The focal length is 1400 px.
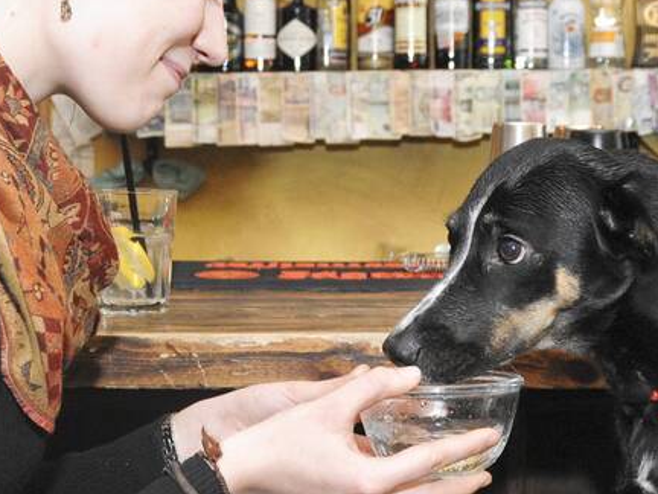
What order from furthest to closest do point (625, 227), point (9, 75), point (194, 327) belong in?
point (194, 327), point (625, 227), point (9, 75)

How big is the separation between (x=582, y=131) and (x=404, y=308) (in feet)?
2.72

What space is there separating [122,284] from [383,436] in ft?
2.24

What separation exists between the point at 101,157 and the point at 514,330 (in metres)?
2.79

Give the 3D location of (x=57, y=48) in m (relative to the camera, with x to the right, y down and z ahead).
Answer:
(-0.22, -0.16, 1.15)

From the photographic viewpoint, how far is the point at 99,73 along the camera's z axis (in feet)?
3.79

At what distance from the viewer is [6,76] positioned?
1.10 metres

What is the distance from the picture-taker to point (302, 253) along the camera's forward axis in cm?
413

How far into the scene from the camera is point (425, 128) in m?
3.54

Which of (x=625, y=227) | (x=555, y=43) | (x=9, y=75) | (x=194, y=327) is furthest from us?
(x=555, y=43)

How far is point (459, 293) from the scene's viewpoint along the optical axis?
4.59 feet

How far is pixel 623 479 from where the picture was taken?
1.42 metres

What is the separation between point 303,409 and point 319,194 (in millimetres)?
3109

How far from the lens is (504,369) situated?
4.82ft

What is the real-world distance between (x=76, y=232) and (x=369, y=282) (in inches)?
40.6

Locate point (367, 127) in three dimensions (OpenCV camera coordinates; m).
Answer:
(0.10, -0.30, 3.55)

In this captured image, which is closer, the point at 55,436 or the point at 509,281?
the point at 509,281

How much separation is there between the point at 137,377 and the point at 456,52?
229 cm

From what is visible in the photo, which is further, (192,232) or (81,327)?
(192,232)

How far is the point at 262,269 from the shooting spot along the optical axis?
2.48 m

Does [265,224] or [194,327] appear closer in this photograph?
[194,327]

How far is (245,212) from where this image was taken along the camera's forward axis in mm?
4111

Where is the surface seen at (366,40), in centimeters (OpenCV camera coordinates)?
(10, -54, 369)
